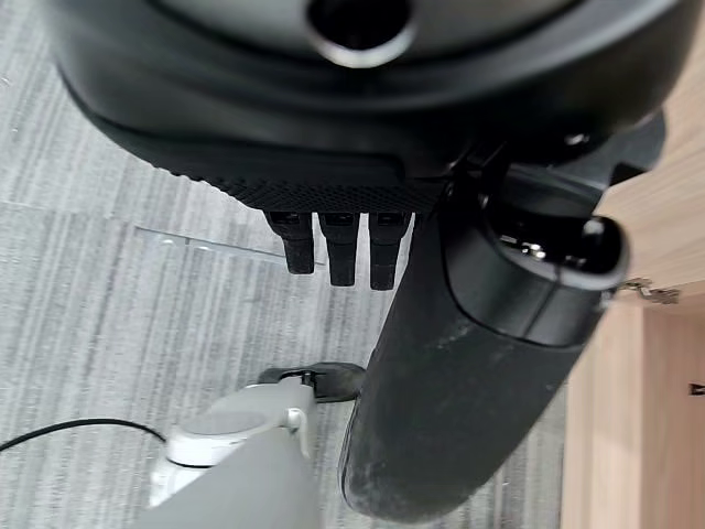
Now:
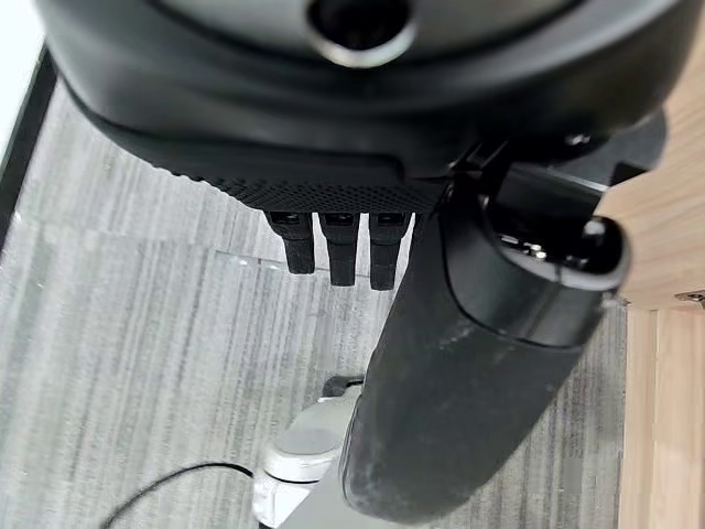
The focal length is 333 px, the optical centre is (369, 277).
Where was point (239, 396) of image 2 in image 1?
[158, 391]
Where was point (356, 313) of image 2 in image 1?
[296, 300]
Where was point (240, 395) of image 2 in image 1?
[160, 389]
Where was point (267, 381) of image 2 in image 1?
[192, 374]
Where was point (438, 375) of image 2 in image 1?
on the gripper
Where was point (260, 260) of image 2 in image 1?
[188, 239]
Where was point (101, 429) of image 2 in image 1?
out of view
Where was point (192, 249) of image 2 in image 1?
[108, 224]
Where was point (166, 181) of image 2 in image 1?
[84, 147]
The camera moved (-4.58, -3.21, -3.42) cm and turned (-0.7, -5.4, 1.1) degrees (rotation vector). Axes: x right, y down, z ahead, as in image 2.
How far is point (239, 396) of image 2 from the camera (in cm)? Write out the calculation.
In image 1: (158, 391)
Lens distortion: small
Corrected for the turn = (158, 391) rotated by (0.7, 5.4, -1.1) degrees = (202, 384)
Disparity in x = 202 - 239 = -37 px
Pixels from centre = 202 - 369 = -167 px
Depth = (focal length * move right - pixels from centre * move ahead) / disparity = (333 * (-4.58) - (-167) * (-3.42)) / (-37) = (-1525.14 - 571.14) / (-37) = -2096.28 / (-37) = 56.7 cm
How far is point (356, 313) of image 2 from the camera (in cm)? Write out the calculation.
In image 1: (296, 300)
Lens distortion: small
Corrected for the turn = (296, 300) rotated by (0.7, 5.4, -1.1) degrees = (329, 297)
Disparity in x = 329 - 356 = -27 px
Pixels from centre = 329 - 369 = -40 px
Depth = (focal length * move right - pixels from centre * move ahead) / disparity = (333 * (-4.58) - (-40) * (-3.42)) / (-27) = (-1525.14 - 136.8) / (-27) = -1661.94 / (-27) = 61.6 cm
